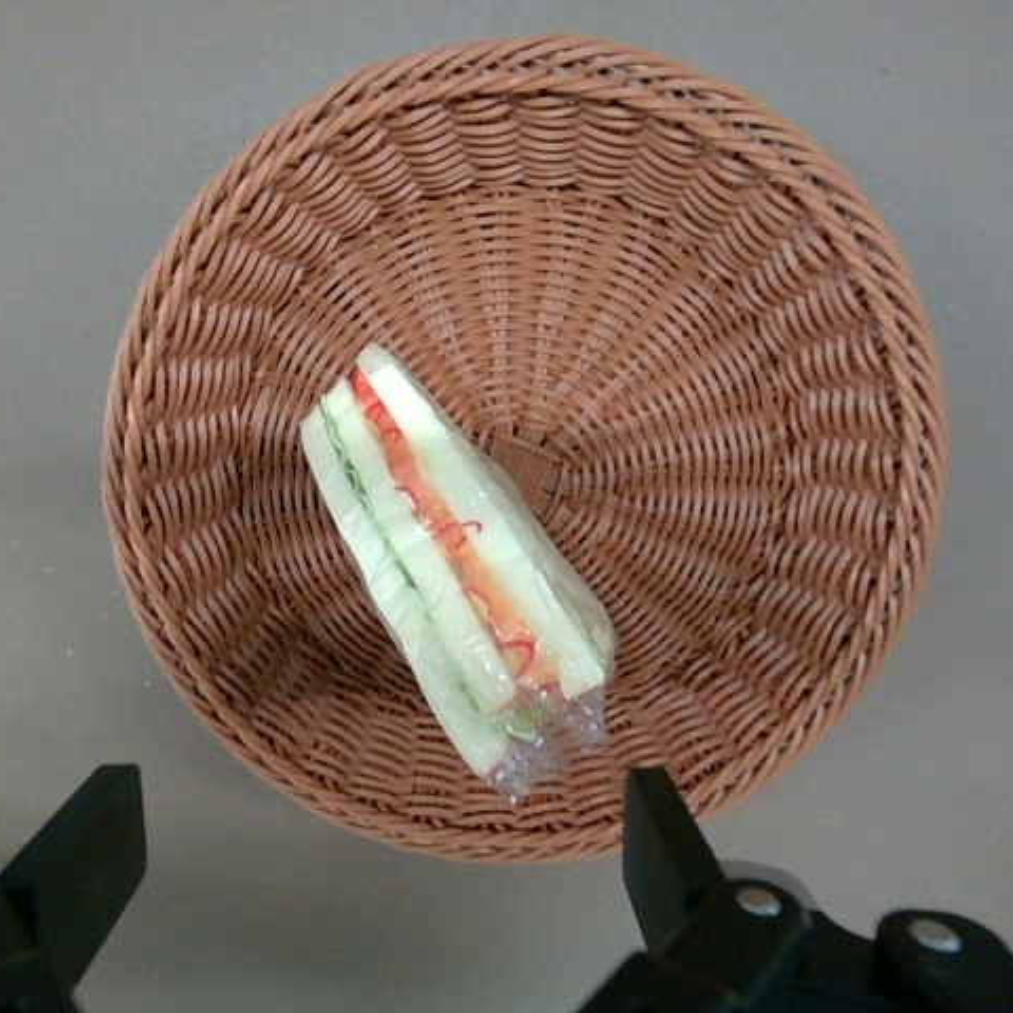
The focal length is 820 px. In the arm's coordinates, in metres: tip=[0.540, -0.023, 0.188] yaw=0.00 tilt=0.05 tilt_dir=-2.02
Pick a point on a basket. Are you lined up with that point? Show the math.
Basket: at (636, 283)
Going straight down, the gripper lands at: (414, 635)
Offset right in the image ~ 0.080 m
Offset up in the image ~ 0.106 m
Image right, in the arm's axes = (cos(yaw), sin(yaw)) = (cos(0.00), sin(0.00)) = (1.000, 0.000)
Image up, in the arm's axes = (-sin(yaw), cos(yaw)) = (0.000, 1.000)
Move = offset right * image right + offset up * image up = 0.080 * (1.000, 0.000) + 0.106 * (0.000, 1.000) = (0.080, 0.106) m
Goal = tip + move = (0.540, -0.023) + (0.080, 0.106) = (0.620, 0.083) m
Length of the move = sqrt(0.080**2 + 0.106**2) = 0.133 m
Lined up (within 0.02 m)? 0.133 >= 0.02, so no
